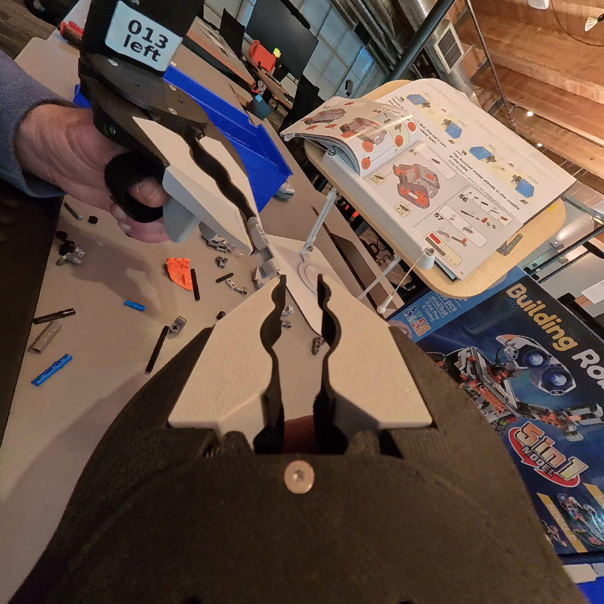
Operator: How much distance separates the camera from the open instruction booklet at pixel (x=425, y=183)? Use cm. Digits only.
Robot: 34
Operator: distance camera the surface at (x=415, y=341)
Use cm. Digits only.
Robot: 40
Operator: Calculate the distance from the surface at (x=198, y=1) to the surface at (x=430, y=278). Use cm. Digits only.
Robot: 32
Operator: Give me the depth of the surface at (x=562, y=12). Use cm. Digits only.
Robot: 320
Operator: Can you tell how far the surface at (x=430, y=278) is from the camera? Use cm. Digits only.
Robot: 32
Operator: Tell me the distance from the viewpoint to the surface at (x=375, y=106). Use cm. Digits only.
Robot: 37
Operator: distance camera the surface at (x=586, y=260)
Use cm. Digits only.
Robot: 480
Operator: For this image, determine the depth of the surface at (x=198, y=1). Use cm. Digits only.
Robot: 16
